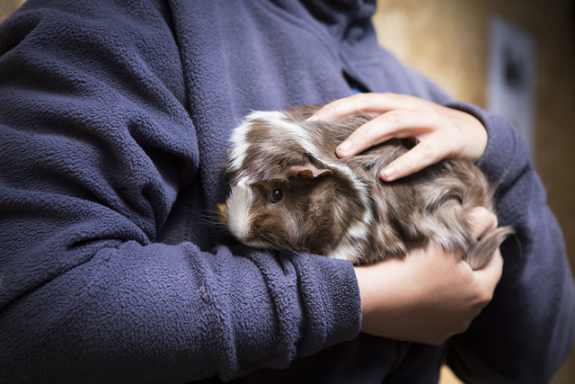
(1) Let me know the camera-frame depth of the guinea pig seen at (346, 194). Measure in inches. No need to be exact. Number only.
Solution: 16
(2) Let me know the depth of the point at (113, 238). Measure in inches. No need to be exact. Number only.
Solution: 13
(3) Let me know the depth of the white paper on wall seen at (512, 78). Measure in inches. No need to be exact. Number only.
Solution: 41
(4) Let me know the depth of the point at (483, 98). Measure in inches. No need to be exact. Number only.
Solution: 39
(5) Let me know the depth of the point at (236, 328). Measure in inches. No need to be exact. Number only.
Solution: 13
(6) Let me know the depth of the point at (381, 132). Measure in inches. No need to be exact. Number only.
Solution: 16
